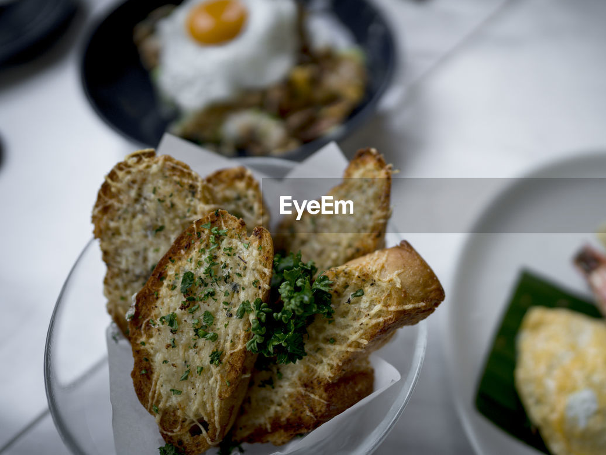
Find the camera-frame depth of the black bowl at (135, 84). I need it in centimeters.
47.6 cm
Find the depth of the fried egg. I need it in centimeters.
47.8 cm
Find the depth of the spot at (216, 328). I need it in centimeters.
24.6 cm
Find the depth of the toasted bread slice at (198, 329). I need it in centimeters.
24.6 cm
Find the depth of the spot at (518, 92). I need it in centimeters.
48.6 cm
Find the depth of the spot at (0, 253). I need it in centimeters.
40.0 cm
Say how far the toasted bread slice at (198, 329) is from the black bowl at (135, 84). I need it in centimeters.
28.7 cm
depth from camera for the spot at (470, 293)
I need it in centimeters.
37.5 cm
